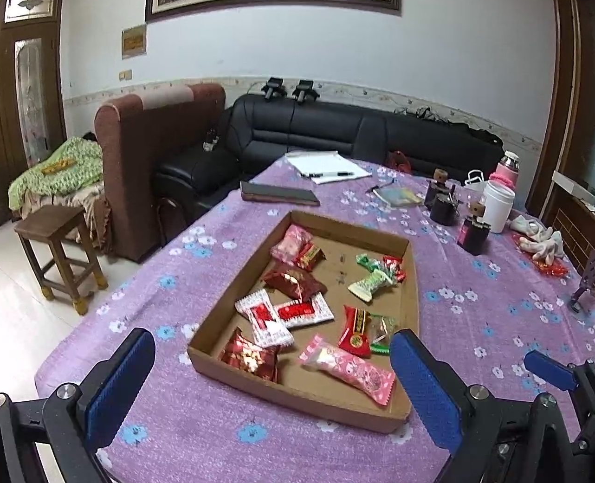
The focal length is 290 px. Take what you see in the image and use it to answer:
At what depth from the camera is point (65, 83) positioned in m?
1.977

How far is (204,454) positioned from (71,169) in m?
2.231

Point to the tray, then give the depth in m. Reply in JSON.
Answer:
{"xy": [412, 294], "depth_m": 0.334}

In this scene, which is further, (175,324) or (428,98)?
(428,98)

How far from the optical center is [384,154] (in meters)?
1.507

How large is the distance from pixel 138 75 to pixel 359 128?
189.3cm

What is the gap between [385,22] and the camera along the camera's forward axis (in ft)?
4.397

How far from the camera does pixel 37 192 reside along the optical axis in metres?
1.347

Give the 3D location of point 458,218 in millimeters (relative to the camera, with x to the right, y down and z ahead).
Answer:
(387, -55, 606)

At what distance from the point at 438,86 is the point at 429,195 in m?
1.351

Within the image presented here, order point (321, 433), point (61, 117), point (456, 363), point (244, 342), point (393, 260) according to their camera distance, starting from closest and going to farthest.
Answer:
point (321, 433) < point (244, 342) < point (456, 363) < point (393, 260) < point (61, 117)

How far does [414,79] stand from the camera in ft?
4.898

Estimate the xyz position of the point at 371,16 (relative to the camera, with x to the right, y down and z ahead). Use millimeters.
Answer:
(501, -1416, 1339)

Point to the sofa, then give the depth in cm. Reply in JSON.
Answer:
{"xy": [323, 132], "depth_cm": 155.8}

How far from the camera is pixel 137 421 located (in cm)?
18.1

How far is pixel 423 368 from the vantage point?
0.082 metres

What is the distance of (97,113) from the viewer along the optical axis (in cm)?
99.8

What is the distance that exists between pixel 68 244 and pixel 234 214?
1.690m

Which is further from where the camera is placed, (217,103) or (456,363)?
(217,103)
